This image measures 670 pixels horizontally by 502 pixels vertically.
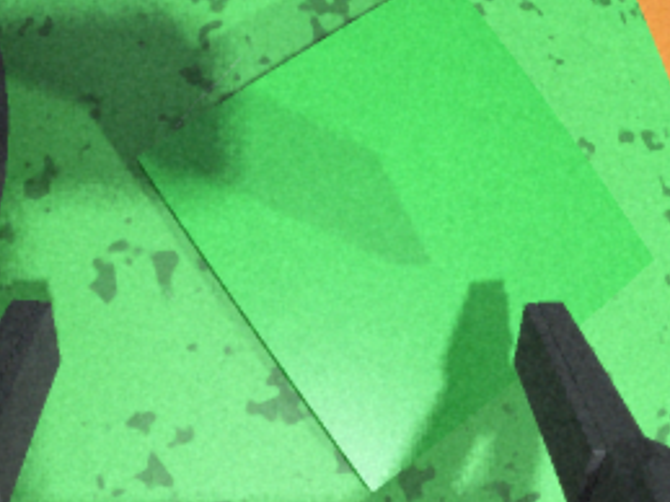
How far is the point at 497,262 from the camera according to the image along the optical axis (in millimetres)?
170

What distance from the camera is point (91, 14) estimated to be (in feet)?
0.562

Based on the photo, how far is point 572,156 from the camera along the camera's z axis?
17.7cm

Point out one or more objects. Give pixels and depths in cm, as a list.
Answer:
- tile (394,221): 16.7 cm

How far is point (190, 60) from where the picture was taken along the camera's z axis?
0.174 metres

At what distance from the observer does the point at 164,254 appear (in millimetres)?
166
